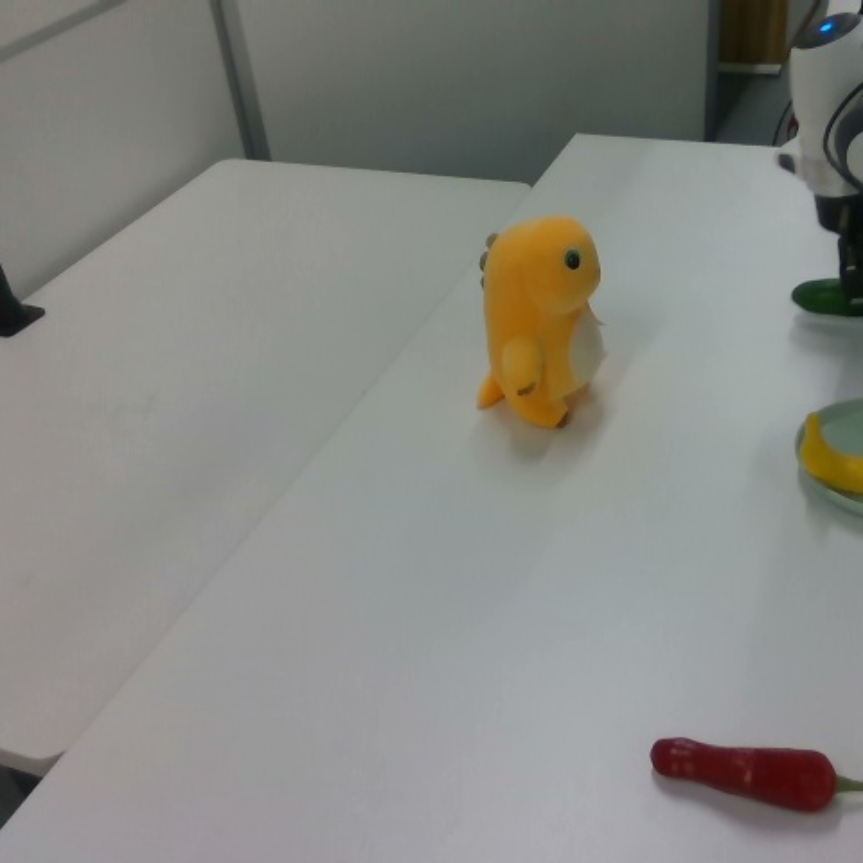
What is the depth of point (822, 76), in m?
1.12
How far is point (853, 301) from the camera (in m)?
1.31
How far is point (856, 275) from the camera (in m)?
1.25
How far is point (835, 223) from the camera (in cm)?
124.7
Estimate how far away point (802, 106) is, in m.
1.16
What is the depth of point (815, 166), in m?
1.20
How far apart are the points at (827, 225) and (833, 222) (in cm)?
1.0
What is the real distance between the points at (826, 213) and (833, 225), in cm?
1.7
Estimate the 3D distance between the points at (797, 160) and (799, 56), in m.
0.14
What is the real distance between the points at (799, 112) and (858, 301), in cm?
25.9
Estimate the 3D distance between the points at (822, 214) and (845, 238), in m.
0.04
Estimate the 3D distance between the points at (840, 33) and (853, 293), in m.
0.31
